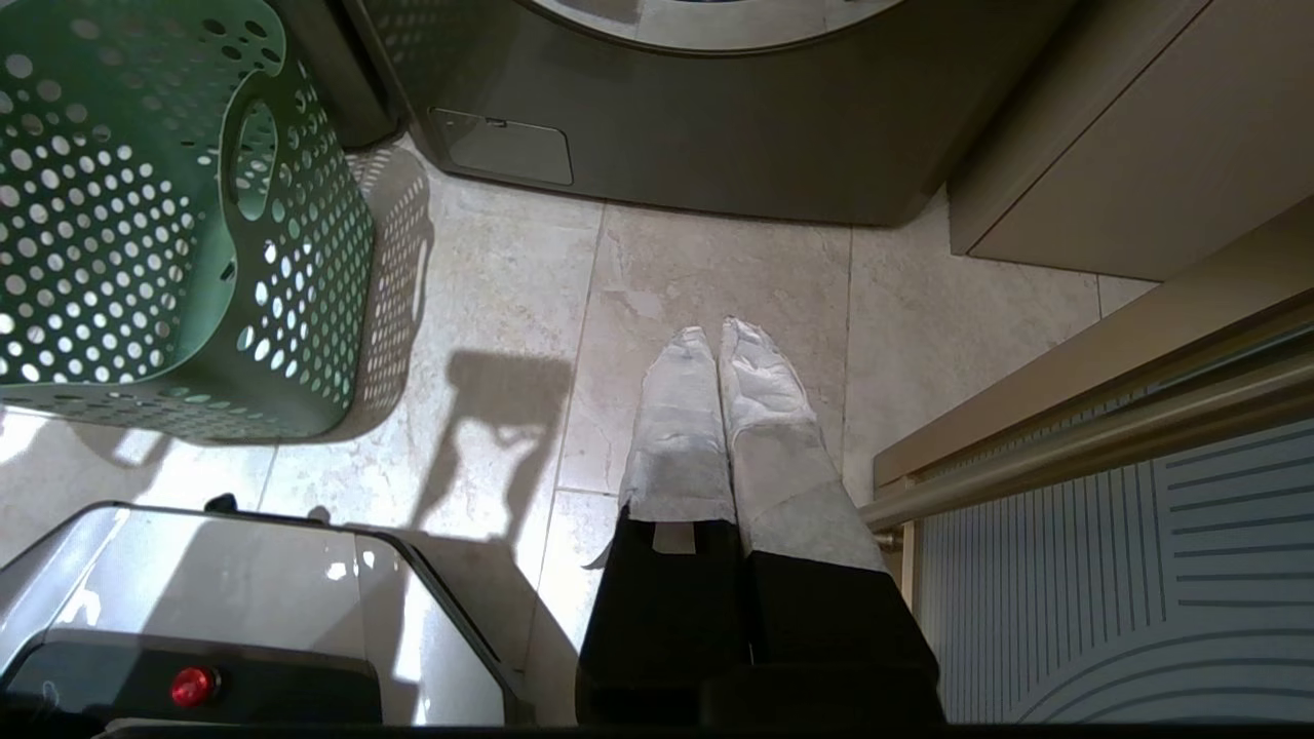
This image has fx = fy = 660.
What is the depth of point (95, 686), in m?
0.468
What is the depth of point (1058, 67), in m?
0.630
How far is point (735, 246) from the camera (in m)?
0.863
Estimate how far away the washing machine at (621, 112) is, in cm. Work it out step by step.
Actual span ≈ 63.1 cm
Edges: (409, 112), (992, 112)
Span in the image = 992 − 409 = 583 px
Depth = focal length × actual span / span in the image = 660 × 63.1 / 583 = 71.4 cm
